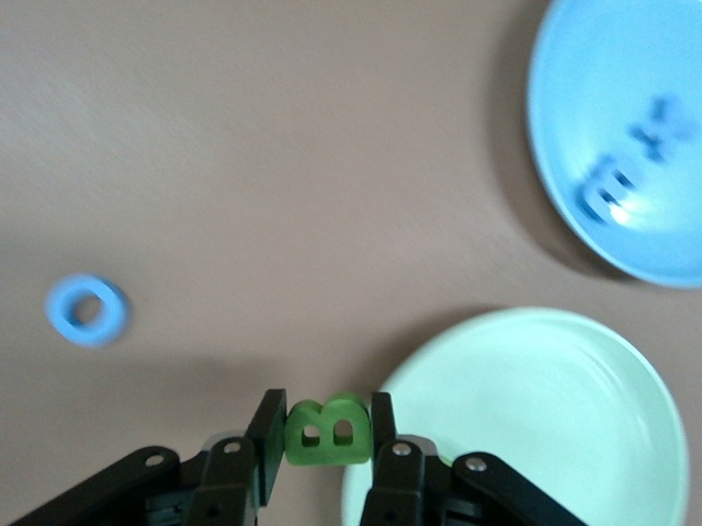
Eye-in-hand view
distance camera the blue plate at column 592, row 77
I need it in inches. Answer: It's roughly 9.5 inches from the lens.
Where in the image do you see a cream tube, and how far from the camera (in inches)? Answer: I can't see the cream tube here.
